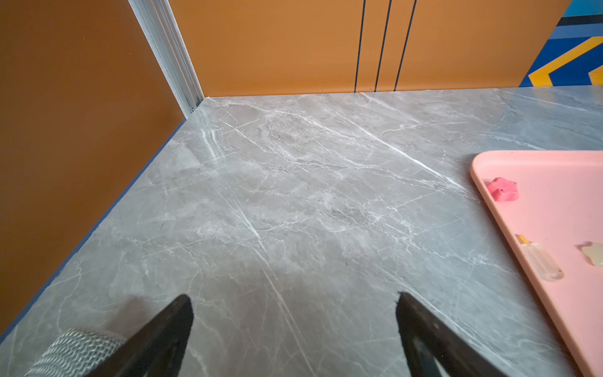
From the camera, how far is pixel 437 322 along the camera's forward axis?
0.075 metres

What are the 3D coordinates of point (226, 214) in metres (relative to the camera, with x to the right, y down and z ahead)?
(-0.072, 0.029, 0.224)

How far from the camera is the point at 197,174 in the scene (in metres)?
0.270

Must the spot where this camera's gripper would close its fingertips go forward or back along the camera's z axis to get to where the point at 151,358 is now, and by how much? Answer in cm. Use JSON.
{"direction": "back", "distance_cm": 2.7}

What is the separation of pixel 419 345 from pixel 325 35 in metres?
0.402

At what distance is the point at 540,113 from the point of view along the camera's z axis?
28.9 cm

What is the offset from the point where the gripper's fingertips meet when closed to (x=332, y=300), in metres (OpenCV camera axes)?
(0.029, 0.032, 0.066)

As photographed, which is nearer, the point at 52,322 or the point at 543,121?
the point at 52,322

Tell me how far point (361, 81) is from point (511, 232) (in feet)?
1.052

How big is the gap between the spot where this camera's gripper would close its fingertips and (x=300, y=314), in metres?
0.073

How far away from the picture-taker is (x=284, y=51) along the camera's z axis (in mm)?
380

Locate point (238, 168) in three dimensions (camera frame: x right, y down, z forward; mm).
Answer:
(-72, -20, 270)

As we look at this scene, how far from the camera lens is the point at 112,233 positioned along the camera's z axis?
0.727 ft

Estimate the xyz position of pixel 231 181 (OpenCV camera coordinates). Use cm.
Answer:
(-7.7, -0.4, 25.6)

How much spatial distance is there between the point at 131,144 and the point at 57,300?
19.9cm

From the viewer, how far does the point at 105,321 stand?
16.6 cm

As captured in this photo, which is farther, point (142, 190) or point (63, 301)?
point (142, 190)

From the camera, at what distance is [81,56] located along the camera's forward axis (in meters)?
0.253

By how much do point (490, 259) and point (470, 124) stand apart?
0.644 ft

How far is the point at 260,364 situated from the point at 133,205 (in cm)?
21.5

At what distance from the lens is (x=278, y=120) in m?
0.338

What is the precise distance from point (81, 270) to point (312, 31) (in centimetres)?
42.1

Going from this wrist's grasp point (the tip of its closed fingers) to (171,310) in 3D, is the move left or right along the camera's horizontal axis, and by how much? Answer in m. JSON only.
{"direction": "left", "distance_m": 0.047}

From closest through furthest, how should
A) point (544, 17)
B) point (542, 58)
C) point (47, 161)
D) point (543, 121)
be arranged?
point (47, 161) < point (543, 121) < point (544, 17) < point (542, 58)

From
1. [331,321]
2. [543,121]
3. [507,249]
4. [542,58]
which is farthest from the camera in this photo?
[542,58]

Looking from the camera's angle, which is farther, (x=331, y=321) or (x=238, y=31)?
(x=238, y=31)

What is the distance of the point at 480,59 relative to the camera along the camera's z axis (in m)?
0.349
